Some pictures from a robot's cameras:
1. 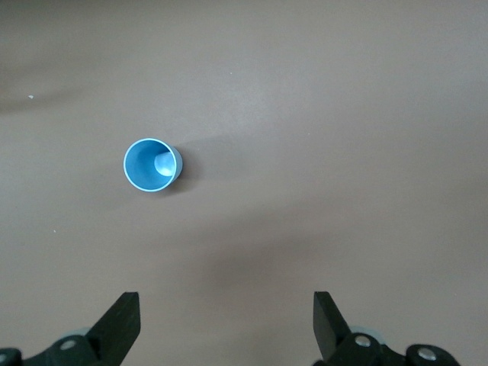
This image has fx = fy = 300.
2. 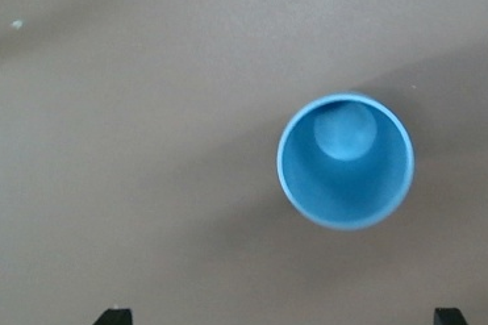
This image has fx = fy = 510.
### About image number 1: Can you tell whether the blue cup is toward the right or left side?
left

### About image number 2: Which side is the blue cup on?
right

